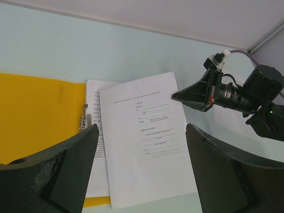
Q1. Along the gripper's forward direction, how far do the fingertips have left to the top sheet at (148, 137)?
A1. about 13.5 cm

Q2. Moving forward 9.8 cm along where it's aimed, does the hand stay short of the metal clip at (84, 117)? (Y/N)
A2. Y

Q3. The top sheet at (148, 137) sits on which side of the fingers, left or right?
A3. right

